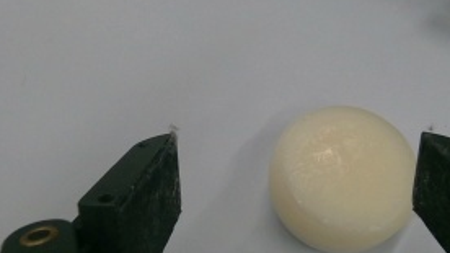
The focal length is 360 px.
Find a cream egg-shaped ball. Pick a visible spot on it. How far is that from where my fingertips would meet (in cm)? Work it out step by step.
Where the fingertips would meet: pixel (291, 159), depth ≈ 11.4 cm
Cream egg-shaped ball: pixel (343, 155), depth ≈ 15.4 cm
Ahead = object depth − fingertip depth = 15.4 − 11.4 = 4.0 cm
Right of the fingertips ≈ 2.6 cm
Down from the fingertips ≈ 0.1 cm
Total distance = √(ahead² + right² + down²) = √(4.0² + 2.6² + 0.1²) = 4.8 cm
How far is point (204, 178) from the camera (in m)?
0.19
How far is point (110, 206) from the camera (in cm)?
6.6
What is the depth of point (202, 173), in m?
0.19
